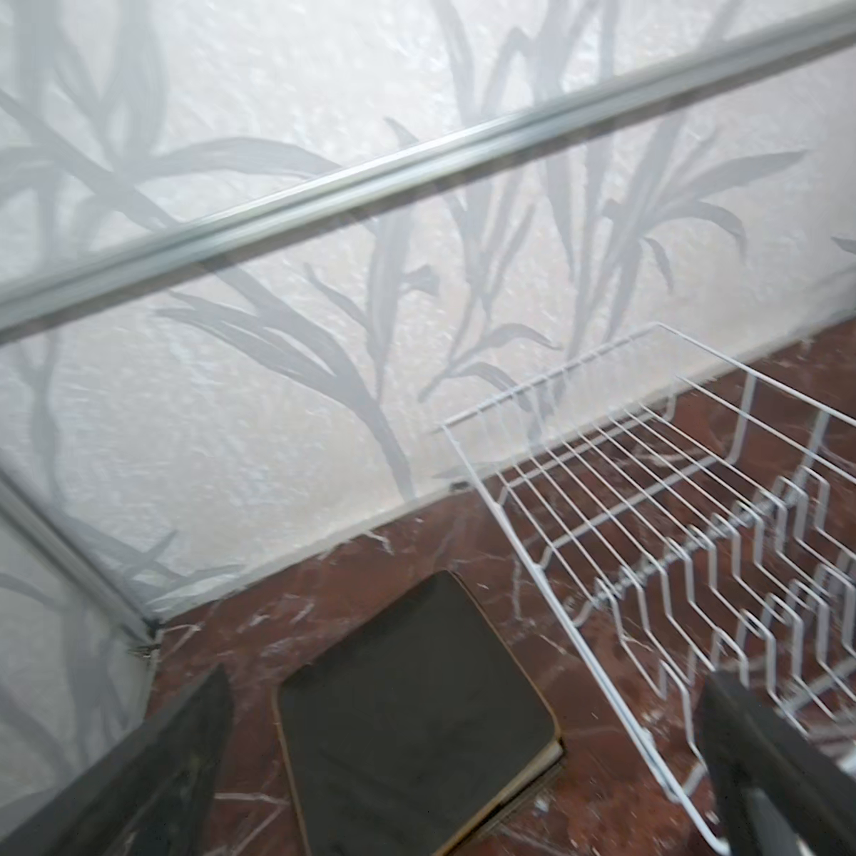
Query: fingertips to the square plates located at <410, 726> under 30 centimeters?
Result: No.
